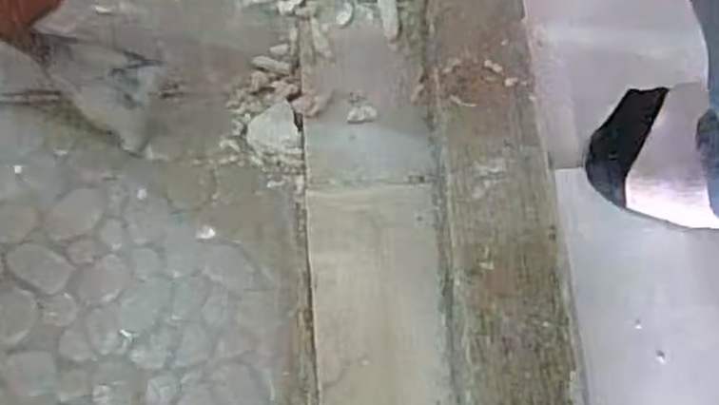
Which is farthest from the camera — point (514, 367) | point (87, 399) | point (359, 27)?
point (359, 27)

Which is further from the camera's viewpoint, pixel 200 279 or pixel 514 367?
pixel 200 279

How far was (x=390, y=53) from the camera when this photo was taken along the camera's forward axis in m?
0.541

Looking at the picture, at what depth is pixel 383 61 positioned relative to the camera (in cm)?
54.0

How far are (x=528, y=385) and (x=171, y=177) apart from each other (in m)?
0.265

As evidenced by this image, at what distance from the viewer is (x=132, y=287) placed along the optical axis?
1.611 feet

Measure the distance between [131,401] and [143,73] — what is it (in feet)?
0.718

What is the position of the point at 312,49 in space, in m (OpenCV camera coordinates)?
(-0.033, -0.108, 0.539)

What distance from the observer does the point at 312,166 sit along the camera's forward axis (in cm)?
51.1

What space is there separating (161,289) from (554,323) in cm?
24.6

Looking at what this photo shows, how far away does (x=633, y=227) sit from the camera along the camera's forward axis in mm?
500

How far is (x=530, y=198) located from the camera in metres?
0.457

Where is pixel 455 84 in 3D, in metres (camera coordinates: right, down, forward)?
(0.060, -0.075, 0.483)

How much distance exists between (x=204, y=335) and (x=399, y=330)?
12.4cm

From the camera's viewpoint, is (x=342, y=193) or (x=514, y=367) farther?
(x=342, y=193)

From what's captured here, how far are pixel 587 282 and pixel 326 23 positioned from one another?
253mm

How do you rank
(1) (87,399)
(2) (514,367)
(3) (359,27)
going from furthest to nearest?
(3) (359,27) → (1) (87,399) → (2) (514,367)

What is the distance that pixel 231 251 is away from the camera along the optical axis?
0.501m

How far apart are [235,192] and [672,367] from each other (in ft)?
0.987

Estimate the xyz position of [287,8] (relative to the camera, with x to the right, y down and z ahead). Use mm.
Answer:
(-52, -142, 558)

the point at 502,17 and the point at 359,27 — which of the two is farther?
the point at 359,27

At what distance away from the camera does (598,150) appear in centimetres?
51.5

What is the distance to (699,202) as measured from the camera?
479 millimetres
